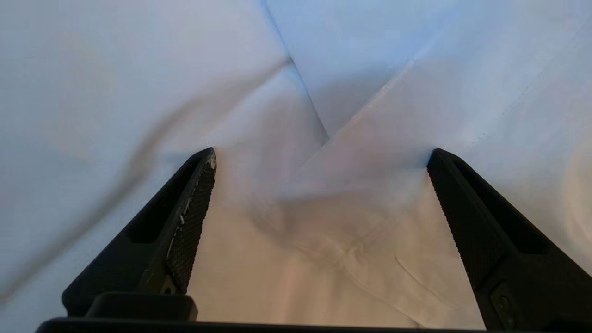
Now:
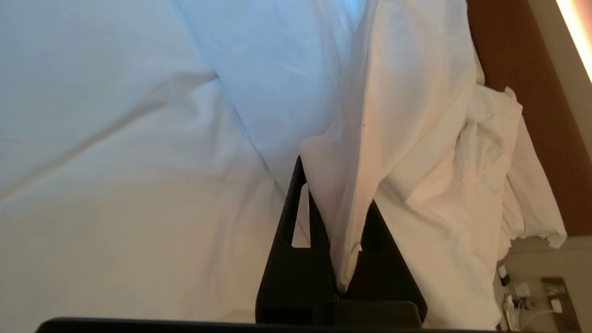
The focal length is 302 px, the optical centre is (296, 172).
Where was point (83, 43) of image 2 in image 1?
out of view
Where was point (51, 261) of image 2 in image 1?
out of view
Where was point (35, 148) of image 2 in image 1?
out of view
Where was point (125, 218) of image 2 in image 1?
out of view
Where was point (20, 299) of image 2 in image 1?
out of view
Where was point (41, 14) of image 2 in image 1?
out of view
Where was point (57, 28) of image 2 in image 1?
out of view
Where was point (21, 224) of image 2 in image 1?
out of view
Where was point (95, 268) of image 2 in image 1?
out of view
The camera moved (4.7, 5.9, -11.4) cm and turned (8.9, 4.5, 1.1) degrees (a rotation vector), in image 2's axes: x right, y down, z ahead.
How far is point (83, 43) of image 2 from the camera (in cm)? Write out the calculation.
Match in image 1: out of view, so can't triangulate
Depth ≈ 19.8 cm
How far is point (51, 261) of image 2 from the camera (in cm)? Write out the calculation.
Match in image 1: out of view, so can't triangulate
Depth ≈ 16.0 cm
